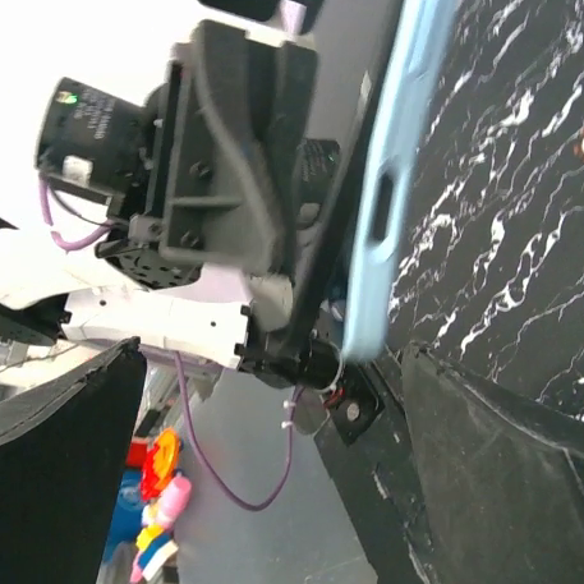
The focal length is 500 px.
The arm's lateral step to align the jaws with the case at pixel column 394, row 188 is three centimetres right.
